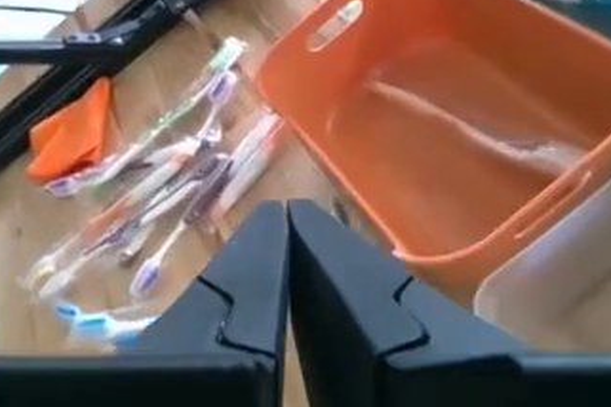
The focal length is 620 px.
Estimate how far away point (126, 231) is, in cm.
49.9
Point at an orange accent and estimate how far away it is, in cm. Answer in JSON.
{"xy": [448, 38], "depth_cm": 43.4}
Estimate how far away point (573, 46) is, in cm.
31.5
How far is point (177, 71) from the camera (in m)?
0.602
